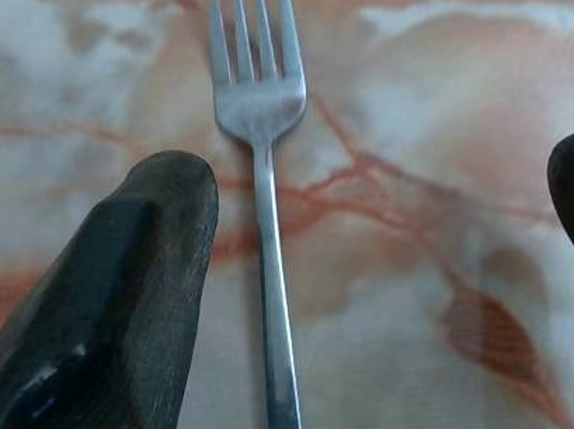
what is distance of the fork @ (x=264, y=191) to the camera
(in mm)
135 millimeters
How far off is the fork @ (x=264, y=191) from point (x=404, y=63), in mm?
54 millimeters
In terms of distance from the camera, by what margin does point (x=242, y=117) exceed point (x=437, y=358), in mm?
33 millimeters
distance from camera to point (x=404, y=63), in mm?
151 millimeters
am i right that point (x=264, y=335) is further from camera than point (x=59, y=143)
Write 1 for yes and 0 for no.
0
